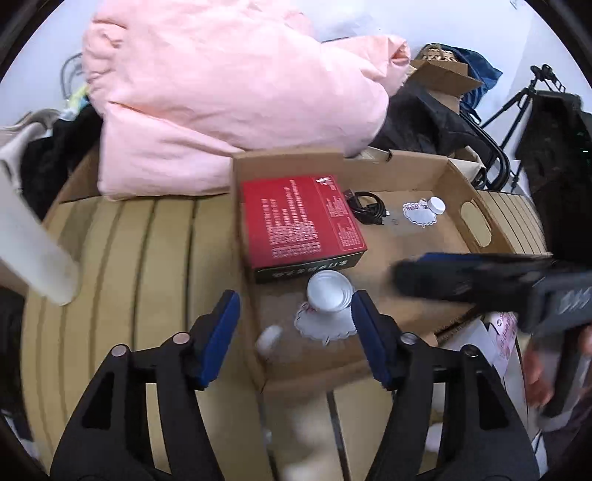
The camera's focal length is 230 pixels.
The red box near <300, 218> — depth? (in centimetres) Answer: ~20.9 cm
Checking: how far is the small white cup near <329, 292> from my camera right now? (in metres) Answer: ~0.191 m
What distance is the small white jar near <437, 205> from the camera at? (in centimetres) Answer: ~28.6 cm
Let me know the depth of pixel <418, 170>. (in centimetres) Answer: ~28.0 cm
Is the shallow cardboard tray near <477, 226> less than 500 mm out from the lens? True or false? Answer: true
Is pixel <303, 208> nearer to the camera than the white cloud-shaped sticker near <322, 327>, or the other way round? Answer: the white cloud-shaped sticker near <322, 327>
